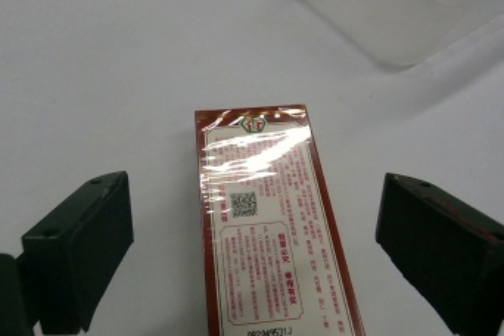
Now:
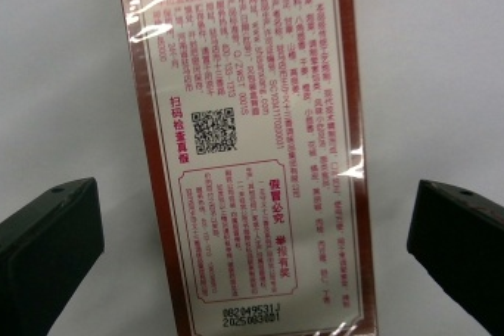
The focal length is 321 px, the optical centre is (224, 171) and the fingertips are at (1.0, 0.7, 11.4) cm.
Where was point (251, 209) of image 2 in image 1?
[267, 252]
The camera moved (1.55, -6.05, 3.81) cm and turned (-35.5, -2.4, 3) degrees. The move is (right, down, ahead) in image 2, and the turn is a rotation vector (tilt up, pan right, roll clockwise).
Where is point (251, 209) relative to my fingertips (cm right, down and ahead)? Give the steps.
Same point in image 1: (267, 252)
Lens distortion: small
With the camera's turn undone = (267, 252) rotated by (35.5, 2.4, -3) degrees = (282, 43)
Disparity in y = 43 - 209 = -166 px
Pixels from centre = 43 - 171 = -128 px
Depth = (focal length · move down - pixels from centre · move ahead) / disparity = (321 · (-6.05) - (-128) · 3.81) / (-166) = (-1942.05 - (-487.68)) / (-166) = -1454.37 / (-166) = 8.8 cm
Right of the camera = (x - centre x) · depth / focal length = (251 - 224) · 8.8 / 321 = 0.7 cm
Down from the camera = (y - centre y) · depth / focal length = (209 - 171) · 8.8 / 321 = 1.0 cm
Offset = (right, down, depth) - fingertips = (0.7, 1.0, 8.8) - (1.0, 0.7, 11.4) = (-0.3, 0.3, -2.6) cm
Would the fingertips close on that exact spot? maybe
